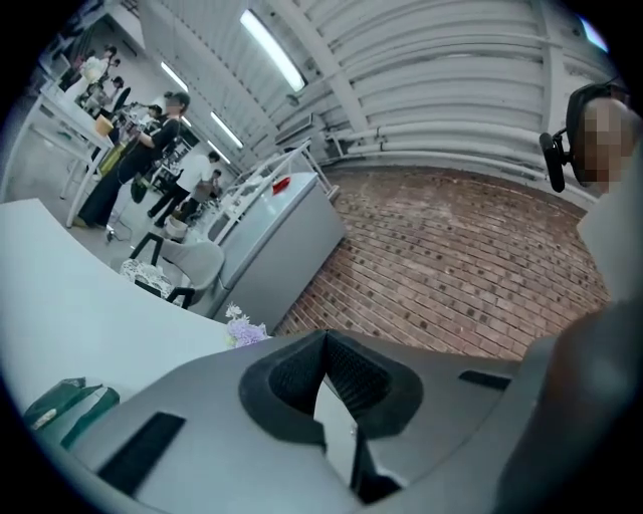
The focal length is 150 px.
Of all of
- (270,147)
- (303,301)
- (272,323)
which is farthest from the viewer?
(270,147)

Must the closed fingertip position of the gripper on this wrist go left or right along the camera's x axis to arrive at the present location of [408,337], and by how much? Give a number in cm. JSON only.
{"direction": "right", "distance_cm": 46.2}

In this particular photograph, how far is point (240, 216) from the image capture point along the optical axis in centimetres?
115.0

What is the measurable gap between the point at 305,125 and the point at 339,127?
0.481m

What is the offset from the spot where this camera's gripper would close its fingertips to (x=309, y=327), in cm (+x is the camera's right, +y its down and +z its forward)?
(-10.0, 47.6, 93.4)

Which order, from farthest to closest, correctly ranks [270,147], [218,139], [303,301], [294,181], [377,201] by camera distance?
[218,139] > [270,147] > [377,201] > [303,301] > [294,181]

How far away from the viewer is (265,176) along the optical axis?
1940mm

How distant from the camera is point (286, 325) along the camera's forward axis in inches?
45.34

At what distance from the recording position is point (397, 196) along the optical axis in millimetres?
1254

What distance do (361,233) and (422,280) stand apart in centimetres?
62.0

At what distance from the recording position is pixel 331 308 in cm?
104.6

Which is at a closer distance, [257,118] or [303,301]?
[303,301]

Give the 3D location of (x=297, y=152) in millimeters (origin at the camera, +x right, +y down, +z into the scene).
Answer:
(-230, -963, 1248)

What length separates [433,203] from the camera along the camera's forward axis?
1.028 meters

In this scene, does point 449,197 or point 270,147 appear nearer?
point 449,197

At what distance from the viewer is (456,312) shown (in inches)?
24.99

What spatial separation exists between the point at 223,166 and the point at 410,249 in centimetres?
561.9

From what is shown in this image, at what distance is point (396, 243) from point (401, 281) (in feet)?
0.973

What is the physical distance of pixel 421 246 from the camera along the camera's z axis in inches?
36.62

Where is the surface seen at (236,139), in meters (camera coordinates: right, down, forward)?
(-2.271, -3.082, 3.122)

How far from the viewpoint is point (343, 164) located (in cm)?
210.1

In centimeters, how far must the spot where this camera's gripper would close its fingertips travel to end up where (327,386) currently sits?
51.6

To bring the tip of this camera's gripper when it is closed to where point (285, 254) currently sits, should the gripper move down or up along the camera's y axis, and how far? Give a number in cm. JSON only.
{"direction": "up", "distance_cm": 5.9}

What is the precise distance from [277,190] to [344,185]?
1065mm

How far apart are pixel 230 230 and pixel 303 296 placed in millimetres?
819

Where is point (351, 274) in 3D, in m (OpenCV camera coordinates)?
(0.211, 0.143, 1.109)

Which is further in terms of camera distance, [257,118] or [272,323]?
[257,118]
